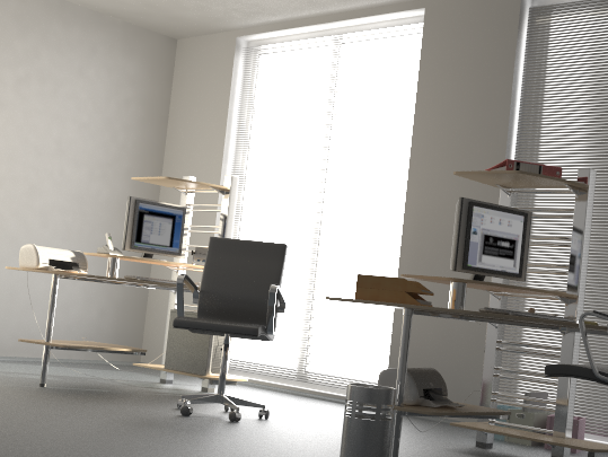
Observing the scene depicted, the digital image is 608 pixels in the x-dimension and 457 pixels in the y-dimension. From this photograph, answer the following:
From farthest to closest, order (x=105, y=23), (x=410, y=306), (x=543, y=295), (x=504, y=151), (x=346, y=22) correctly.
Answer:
(x=105, y=23)
(x=346, y=22)
(x=504, y=151)
(x=543, y=295)
(x=410, y=306)

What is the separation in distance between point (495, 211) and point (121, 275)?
14.8ft

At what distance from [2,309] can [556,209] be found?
462 cm

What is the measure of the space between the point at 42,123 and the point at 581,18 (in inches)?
170

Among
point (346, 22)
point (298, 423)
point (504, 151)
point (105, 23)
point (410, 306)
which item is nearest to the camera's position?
point (410, 306)

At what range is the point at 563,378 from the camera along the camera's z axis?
5.25 m

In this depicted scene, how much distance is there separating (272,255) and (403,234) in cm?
143

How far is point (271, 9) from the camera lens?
315 inches

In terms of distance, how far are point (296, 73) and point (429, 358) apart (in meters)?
2.70

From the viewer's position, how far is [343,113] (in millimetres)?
7814

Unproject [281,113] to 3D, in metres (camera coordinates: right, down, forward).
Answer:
(-0.19, -0.95, 8.27)

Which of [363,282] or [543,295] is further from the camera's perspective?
[543,295]

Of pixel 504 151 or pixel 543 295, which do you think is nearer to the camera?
pixel 543 295

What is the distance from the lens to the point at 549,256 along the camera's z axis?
6.44 meters

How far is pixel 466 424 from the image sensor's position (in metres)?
5.34

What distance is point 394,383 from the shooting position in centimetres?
450

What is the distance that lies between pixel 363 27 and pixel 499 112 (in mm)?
1613

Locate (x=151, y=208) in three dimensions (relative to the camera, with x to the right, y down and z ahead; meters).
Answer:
(-1.07, -0.14, 7.02)

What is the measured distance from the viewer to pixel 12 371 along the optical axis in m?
7.09

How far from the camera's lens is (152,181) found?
7192 mm

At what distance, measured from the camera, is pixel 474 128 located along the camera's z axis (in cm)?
688

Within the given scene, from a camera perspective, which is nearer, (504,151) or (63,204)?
(504,151)

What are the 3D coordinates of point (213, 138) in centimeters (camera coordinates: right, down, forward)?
(-78, -78, 871)
